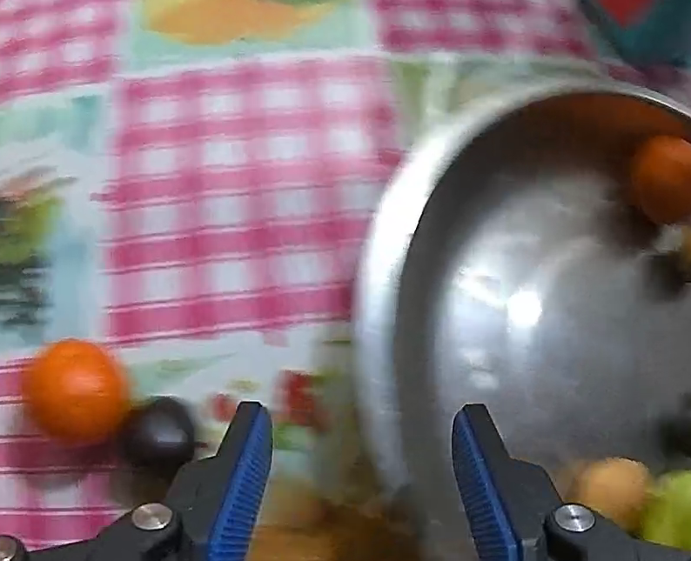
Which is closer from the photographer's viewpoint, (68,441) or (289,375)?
(68,441)

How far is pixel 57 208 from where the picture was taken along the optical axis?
0.195 m

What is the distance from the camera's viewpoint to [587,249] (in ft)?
0.689

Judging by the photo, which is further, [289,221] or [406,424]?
[289,221]

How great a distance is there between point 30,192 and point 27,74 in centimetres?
7.1

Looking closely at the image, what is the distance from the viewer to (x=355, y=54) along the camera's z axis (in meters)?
0.234

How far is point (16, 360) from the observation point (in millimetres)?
172

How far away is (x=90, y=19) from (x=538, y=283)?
9.84 inches

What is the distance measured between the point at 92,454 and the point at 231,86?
0.161 metres

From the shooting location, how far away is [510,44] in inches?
9.72

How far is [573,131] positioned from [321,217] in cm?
11.5

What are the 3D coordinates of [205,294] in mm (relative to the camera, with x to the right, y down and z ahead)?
(-50, 5, 189)

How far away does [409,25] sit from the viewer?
9.61 inches

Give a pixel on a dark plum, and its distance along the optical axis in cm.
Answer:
(161,431), 15.1 cm

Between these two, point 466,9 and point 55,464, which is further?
point 466,9

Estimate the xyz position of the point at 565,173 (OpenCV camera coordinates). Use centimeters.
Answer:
(9.6, -4.7, 21.7)

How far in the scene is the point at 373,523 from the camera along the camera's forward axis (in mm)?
166

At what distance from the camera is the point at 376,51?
0.235m
